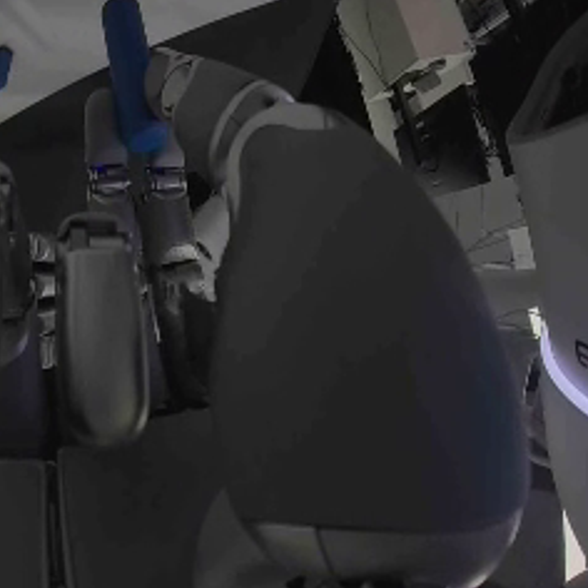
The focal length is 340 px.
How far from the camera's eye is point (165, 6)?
17.1cm

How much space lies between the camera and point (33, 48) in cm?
13.8

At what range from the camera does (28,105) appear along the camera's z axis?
188 millimetres

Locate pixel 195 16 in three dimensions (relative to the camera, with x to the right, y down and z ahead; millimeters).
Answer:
(-67, -160, 198)

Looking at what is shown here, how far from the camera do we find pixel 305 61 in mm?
363

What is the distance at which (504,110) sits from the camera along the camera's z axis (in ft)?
2.937

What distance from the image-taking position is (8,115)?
0.183 meters

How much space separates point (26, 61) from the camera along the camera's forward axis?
0.142 metres

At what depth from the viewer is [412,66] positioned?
128.7cm

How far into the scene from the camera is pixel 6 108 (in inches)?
6.78
